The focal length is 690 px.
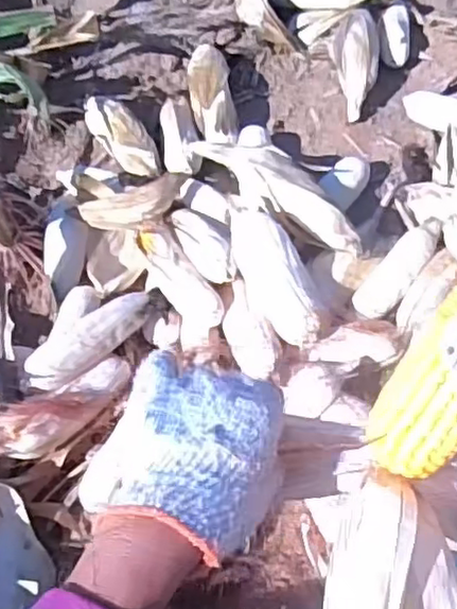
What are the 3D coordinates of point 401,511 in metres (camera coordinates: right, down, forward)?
(0.089, 0.107, 0.350)

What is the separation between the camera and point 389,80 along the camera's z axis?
1.202m

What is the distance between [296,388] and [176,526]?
1.706ft

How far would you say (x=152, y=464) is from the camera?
346mm

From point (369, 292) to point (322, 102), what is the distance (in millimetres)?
422

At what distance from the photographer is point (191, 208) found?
40.03 inches

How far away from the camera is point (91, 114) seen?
44.43 inches

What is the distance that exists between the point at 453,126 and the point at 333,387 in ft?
1.699

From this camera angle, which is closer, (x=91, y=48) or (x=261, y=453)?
(x=261, y=453)

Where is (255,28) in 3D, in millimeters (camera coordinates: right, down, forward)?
(47, -489, 1252)

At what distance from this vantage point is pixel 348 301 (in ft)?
2.969

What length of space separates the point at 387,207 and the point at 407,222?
0.128 ft

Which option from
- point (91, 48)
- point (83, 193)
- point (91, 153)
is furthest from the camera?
point (91, 48)

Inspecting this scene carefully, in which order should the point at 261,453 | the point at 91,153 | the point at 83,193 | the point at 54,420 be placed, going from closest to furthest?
1. the point at 261,453
2. the point at 54,420
3. the point at 83,193
4. the point at 91,153

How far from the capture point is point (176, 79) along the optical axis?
1.247m

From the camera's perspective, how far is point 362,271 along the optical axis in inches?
36.76

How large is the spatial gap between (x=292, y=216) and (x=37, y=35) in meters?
0.586

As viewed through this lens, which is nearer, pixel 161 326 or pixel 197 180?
pixel 161 326

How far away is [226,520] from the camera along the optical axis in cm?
32.7

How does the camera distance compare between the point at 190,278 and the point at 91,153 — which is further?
the point at 91,153

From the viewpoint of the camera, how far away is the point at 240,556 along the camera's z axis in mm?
768

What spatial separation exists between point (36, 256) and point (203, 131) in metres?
0.326

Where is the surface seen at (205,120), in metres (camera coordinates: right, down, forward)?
(-0.036, -0.287, 1.096)
